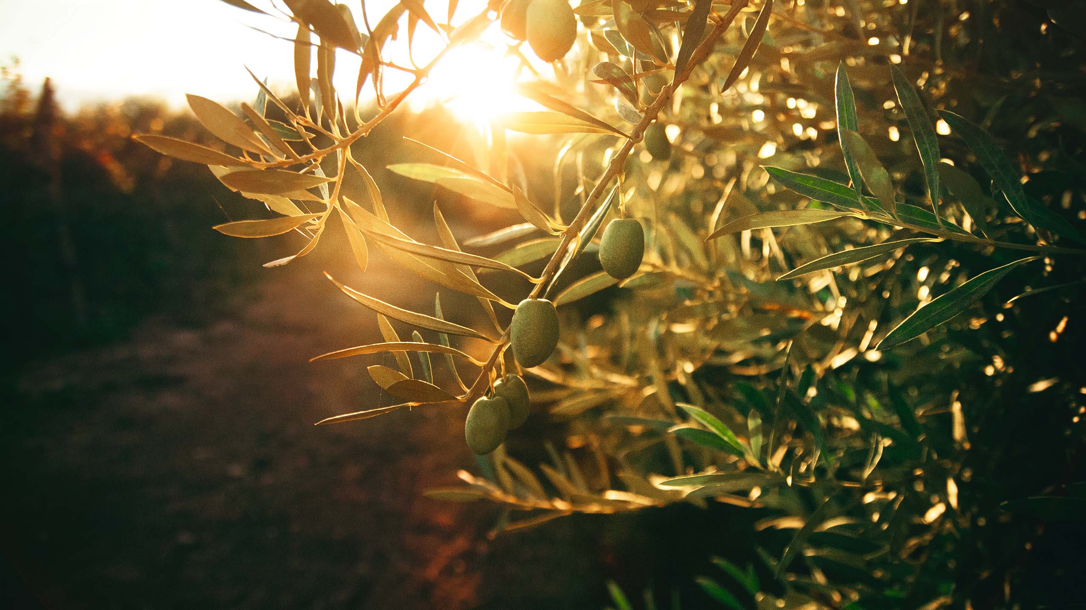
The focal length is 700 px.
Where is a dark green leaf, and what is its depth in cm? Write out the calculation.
Pixel: (949, 304)
Edge pixels: (875, 347), (1036, 256)
Span in pixels = sqrt((1036 - 875)**2 + (347 - 256)**2) = 185 px
Physical span ~ 6.2 cm
Depth = focal length * physical span / span in pixels = 700 * 6.2 / 185 = 23.5 cm
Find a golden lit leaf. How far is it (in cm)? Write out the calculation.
Pixel: (407, 315)
Edge pixels: (325, 276), (494, 341)
Span in pixels = sqrt((494 - 325)**2 + (341 - 276)**2) = 181 px
Physical span ~ 5.6 cm
Depth = focal length * physical span / span in pixels = 700 * 5.6 / 181 = 21.7 cm
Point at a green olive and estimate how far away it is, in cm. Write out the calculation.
Pixel: (533, 331)
Edge pixels: (529, 368), (538, 299)
Span in pixels = sqrt((538 - 529)**2 + (368 - 299)**2) = 70 px
Physical span ~ 2.1 cm
Depth = focal length * physical span / span in pixels = 700 * 2.1 / 70 = 21.0 cm
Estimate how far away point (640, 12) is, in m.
0.216
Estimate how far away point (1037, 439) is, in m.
0.319
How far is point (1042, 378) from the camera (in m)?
0.320
